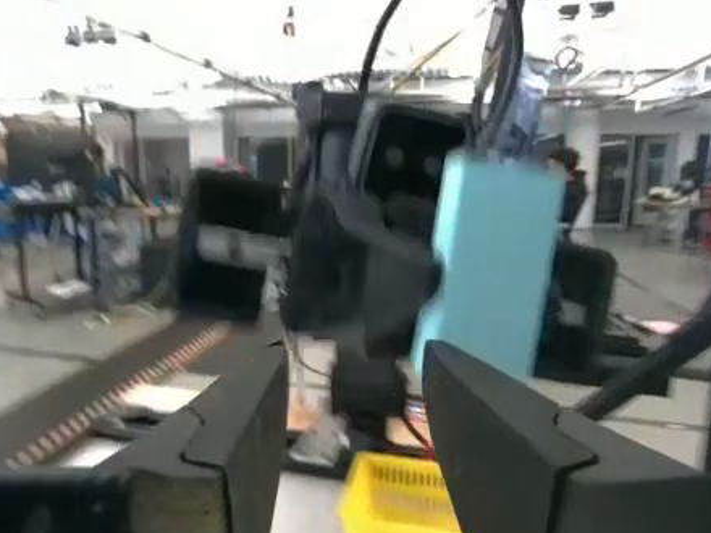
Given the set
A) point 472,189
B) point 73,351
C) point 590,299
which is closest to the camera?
point 472,189

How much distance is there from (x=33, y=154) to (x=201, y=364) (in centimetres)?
231.6

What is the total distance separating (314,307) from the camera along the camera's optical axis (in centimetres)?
19.9

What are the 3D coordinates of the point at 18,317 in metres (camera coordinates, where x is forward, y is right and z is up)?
(4.051, -2.765, -0.418)

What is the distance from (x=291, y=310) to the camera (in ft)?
0.66

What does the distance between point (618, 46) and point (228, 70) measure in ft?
10.99

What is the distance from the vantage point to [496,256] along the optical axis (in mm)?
141

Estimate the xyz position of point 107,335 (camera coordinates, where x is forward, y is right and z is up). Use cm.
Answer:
(378.9, -187.0, -51.8)

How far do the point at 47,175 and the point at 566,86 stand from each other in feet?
14.51

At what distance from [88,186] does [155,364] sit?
6.511 feet

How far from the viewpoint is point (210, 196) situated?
21.1cm

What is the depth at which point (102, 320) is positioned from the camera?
13.579 ft

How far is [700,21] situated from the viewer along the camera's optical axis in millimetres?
4266

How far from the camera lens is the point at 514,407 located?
0.252 ft

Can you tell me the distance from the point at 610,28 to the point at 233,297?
5.05 meters

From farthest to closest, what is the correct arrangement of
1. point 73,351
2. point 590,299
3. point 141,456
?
point 73,351 → point 590,299 → point 141,456

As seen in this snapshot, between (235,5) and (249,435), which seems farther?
(235,5)

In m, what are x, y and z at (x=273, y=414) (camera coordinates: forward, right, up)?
(0.082, -0.013, -0.023)

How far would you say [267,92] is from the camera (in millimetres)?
4861

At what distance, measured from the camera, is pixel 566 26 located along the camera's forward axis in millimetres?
4386

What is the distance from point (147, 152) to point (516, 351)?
5.41 meters

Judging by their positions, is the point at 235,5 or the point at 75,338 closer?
the point at 75,338

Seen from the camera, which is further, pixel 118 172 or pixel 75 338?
pixel 118 172
